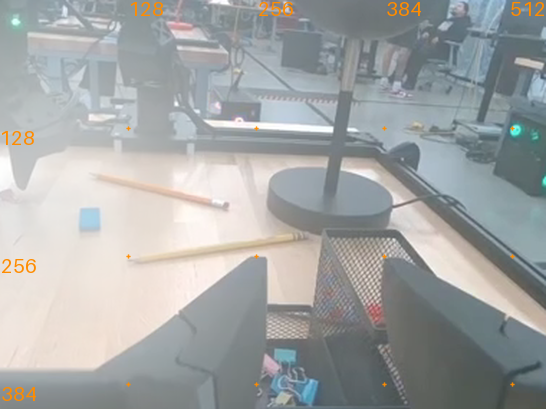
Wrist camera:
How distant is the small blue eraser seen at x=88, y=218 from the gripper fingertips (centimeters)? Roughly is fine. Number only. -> 42
